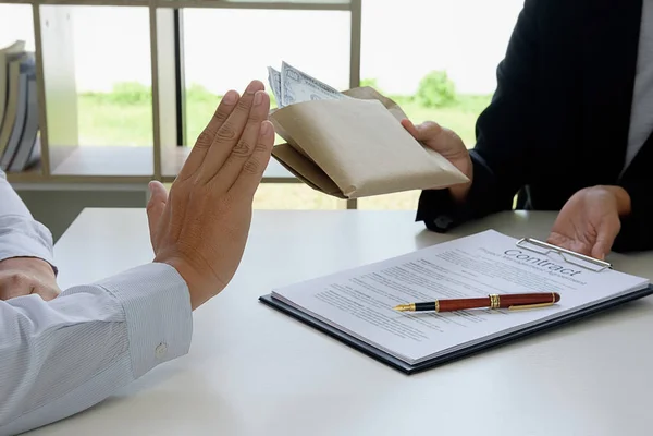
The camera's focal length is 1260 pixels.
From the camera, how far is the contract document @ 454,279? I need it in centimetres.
around 121.4 cm
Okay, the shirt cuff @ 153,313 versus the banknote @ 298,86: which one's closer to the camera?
the shirt cuff
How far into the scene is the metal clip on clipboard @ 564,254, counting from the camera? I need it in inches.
around 50.5 in
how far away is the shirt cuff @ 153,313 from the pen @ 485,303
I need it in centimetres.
around 30.4 cm
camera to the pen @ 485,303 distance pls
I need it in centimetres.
around 114.4 cm
